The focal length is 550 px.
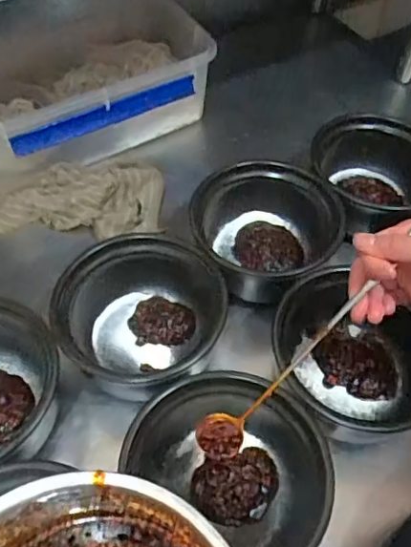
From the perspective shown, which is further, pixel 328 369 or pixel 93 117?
pixel 93 117

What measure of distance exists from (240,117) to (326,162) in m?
0.198

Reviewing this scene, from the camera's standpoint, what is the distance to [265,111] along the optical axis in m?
0.895

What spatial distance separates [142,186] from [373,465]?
447mm

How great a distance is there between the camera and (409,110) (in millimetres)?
963

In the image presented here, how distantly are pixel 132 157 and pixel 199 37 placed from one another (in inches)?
7.85

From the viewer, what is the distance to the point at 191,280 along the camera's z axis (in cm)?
60.6

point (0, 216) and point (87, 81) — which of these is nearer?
point (0, 216)

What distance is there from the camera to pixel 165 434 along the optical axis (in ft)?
1.757

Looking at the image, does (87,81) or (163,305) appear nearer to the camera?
(163,305)

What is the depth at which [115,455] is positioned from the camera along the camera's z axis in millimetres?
559

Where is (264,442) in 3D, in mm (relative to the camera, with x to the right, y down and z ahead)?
(56, 161, 533)

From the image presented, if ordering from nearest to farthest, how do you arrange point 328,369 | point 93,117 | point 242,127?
point 328,369 → point 93,117 → point 242,127

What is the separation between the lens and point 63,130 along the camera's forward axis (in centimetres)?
69.5

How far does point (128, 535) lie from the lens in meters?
0.346

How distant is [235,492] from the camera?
511 millimetres

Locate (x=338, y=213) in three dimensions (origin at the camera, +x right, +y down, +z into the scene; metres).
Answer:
(0.155, -0.070, 0.638)

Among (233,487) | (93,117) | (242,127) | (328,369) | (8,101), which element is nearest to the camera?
(233,487)

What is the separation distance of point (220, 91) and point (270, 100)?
0.330 ft

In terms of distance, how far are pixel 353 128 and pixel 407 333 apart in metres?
0.297

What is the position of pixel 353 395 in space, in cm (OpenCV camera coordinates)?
(15.1, 12.5, 57.1)

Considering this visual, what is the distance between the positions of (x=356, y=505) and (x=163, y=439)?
0.620 ft

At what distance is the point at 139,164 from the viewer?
772 millimetres
